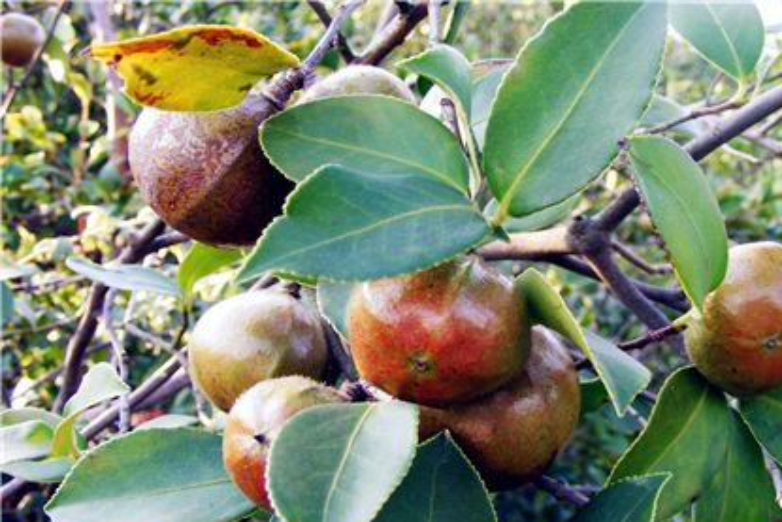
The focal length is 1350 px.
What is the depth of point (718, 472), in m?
0.330
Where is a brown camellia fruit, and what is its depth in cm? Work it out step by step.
Location: (439, 332)
Endpoints: (351, 338), (528, 326)
Apparent span = sqrt((528 - 351)^2 + (338 - 326)^2) = 177 px
Physical span: about 3.6 cm
Distance from the camera = focal length * physical span / apparent span = 1350 * 3.6 / 177 = 27.5 cm
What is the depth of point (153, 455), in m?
0.309
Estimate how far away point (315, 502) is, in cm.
25.1
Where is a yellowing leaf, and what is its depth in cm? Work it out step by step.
Location: (195, 66)
Endpoints: (93, 57), (298, 63)
Apparent span = sqrt((298 - 93)^2 + (63 - 57)^2) = 205 px
Physical span: about 4.5 cm
Distance from the camera = focal length * physical span / apparent span = 1350 * 4.5 / 205 = 29.6 cm
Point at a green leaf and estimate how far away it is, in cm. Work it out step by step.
Location: (366, 227)
Endpoints: (257, 244), (479, 213)
Apparent span = sqrt((479 - 257)^2 + (244 - 213)^2) = 224 px
Physical span: about 4.4 cm
Distance from the camera = focal length * physical span / apparent span = 1350 * 4.4 / 224 = 26.5 cm
